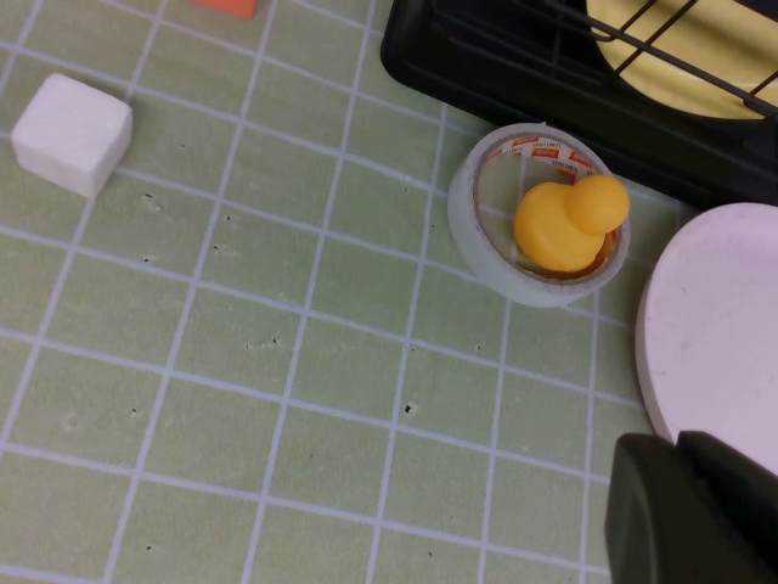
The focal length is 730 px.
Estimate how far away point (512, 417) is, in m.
0.306
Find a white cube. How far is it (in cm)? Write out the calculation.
Location: (71, 132)
Opposite edges: (48, 181), (94, 89)
Span in the image = √((94 − 48)² + (181 − 89)²) = 103 px
True span ≈ 3.8 cm
Depth = focal length × true span ÷ span in the image = 730 × 3.8 ÷ 103 = 26.9 cm
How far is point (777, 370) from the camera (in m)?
0.358
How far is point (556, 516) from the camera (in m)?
0.296
